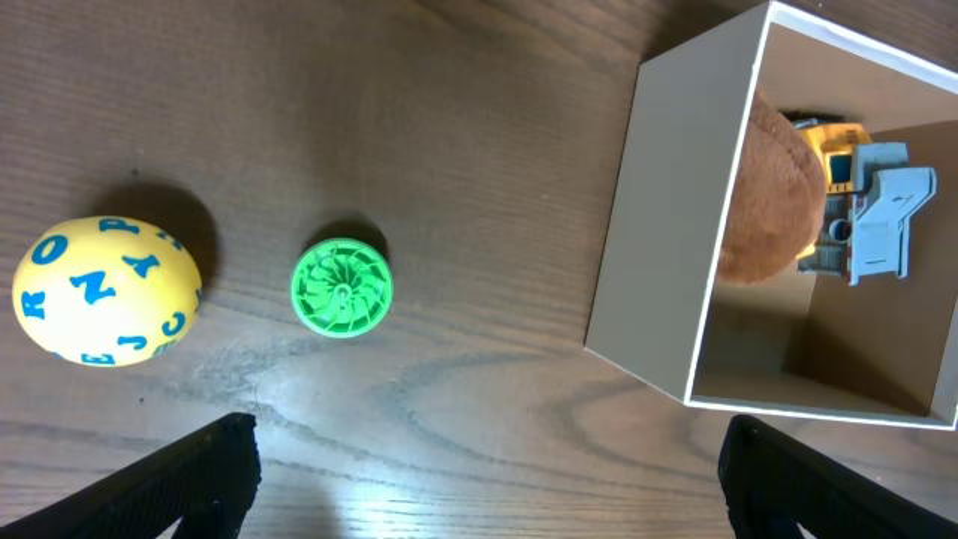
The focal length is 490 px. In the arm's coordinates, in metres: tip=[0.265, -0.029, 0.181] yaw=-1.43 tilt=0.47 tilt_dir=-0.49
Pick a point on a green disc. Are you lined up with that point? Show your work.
Green disc: pixel (340, 286)
Going straight down, the gripper lands at: (387, 308)
Gap right in the image ≈ -0.023 m
Gap up in the image ≈ 0.012 m
Image right, in the arm's axes = (cos(yaw), sin(yaw)) = (cos(-1.43), sin(-1.43)) = (0.140, -0.990)
Image up, in the arm's axes = (-sin(yaw), cos(yaw)) = (0.990, 0.140)
Move = gap right * image right + gap up * image up = -0.023 * (0.140, -0.990) + 0.012 * (0.990, 0.140) = (0.009, 0.024) m
Goal = tip + move = (0.265, -0.029) + (0.009, 0.024) = (0.274, -0.005) m
Length of the move = sqrt(0.009^2 + 0.024^2) = 0.026 m
Lined up (within 0.02 m)? 0.026 >= 0.02, so no
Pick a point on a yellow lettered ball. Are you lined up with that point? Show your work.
Yellow lettered ball: pixel (108, 294)
Going straight down, the gripper lands at: (387, 308)
Gap right in the image ≈ -0.112 m
Gap up in the image ≈ 0.015 m
Image right, in the arm's axes = (cos(yaw), sin(yaw)) = (cos(-1.43), sin(-1.43)) = (0.140, -0.990)
Image up, in the arm's axes = (-sin(yaw), cos(yaw)) = (0.990, 0.140)
Move = gap right * image right + gap up * image up = -0.112 * (0.140, -0.990) + 0.015 * (0.990, 0.140) = (-0.001, 0.113) m
Goal = tip + move = (0.265, -0.029) + (-0.001, 0.113) = (0.264, 0.084) m
Length of the move = sqrt((-0.001)^2 + 0.113^2) = 0.113 m
Lined up (within 0.02 m)? 0.113 >= 0.02, so no
